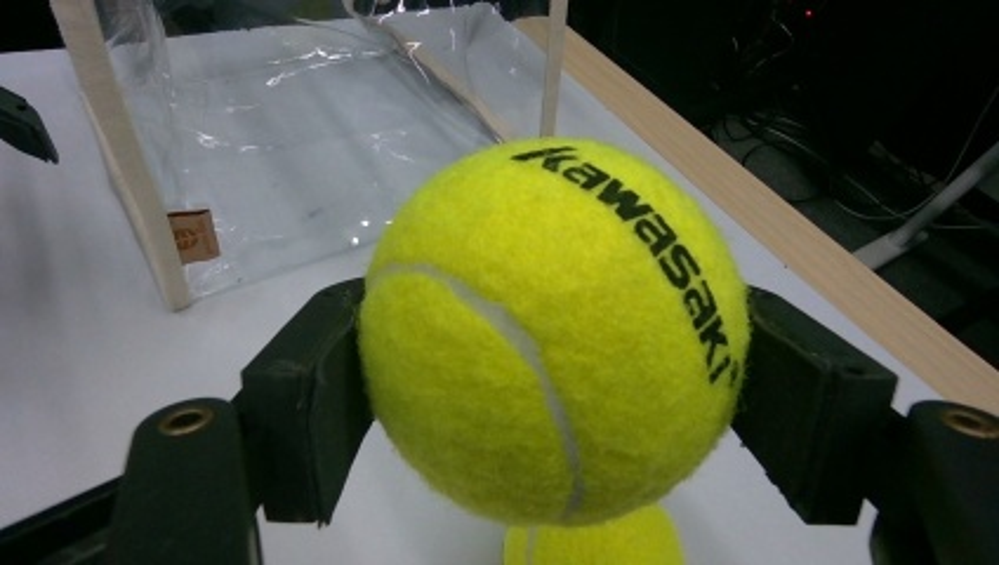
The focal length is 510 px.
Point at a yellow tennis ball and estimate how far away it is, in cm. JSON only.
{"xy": [554, 328], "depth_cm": 6.5}
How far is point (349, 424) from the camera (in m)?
0.080
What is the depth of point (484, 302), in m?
0.067
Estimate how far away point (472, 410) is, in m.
0.069
